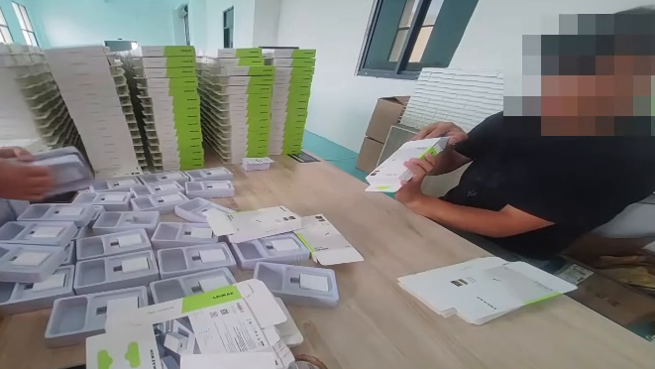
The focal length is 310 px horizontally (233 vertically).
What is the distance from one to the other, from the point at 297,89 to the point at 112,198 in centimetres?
79.9

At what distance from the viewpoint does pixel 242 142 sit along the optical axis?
1.070 meters

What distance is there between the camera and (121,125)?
811 mm

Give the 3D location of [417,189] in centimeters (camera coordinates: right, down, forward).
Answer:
(20.2, 2.1, 85.3)

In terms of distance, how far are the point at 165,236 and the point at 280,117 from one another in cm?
77.9

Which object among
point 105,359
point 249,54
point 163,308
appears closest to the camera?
point 105,359

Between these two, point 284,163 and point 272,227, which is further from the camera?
point 284,163

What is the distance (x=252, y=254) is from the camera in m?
0.577

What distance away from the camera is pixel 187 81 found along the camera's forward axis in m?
0.856

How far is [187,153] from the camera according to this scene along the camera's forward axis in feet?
3.176

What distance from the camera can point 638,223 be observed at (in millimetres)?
1907

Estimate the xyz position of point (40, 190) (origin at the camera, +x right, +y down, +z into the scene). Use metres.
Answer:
(-0.490, 0.006, 0.419)

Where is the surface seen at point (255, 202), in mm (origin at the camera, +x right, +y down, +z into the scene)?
(-192, 61, 821)

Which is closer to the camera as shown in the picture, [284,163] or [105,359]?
[105,359]

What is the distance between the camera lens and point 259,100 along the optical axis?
40.52 inches

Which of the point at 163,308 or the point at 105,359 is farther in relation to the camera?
the point at 163,308

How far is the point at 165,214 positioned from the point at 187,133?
39.9 centimetres

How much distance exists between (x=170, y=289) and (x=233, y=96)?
2.672 feet

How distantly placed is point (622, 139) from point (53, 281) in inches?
46.95

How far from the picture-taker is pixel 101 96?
2.431 feet

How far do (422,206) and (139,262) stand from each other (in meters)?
0.690

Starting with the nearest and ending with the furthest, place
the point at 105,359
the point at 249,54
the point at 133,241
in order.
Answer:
the point at 105,359
the point at 133,241
the point at 249,54

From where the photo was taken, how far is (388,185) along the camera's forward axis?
2.590ft
